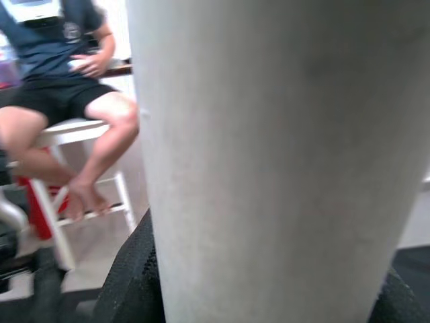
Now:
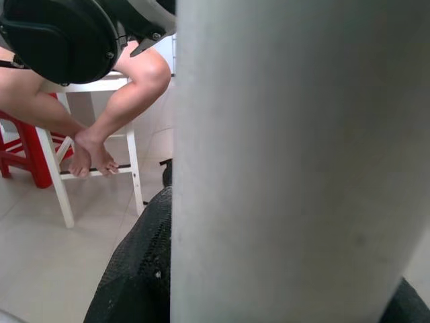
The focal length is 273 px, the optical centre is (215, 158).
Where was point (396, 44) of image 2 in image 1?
out of view
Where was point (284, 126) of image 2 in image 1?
out of view
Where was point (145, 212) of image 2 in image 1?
on the gripper
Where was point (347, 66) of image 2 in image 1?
out of view
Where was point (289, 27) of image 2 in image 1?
out of view
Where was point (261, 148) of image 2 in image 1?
out of view
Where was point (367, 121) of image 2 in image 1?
out of view
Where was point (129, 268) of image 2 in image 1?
on the gripper
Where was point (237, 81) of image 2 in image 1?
out of view
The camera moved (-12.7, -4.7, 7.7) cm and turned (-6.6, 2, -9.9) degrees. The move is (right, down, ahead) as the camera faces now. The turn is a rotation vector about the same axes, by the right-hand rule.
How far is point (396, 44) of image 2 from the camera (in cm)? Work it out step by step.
In image 1: out of view, so can't triangulate
Estimated depth: about 4.2 cm
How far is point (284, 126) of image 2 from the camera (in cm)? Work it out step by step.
In image 1: out of view, so can't triangulate
Estimated depth: about 4.7 cm
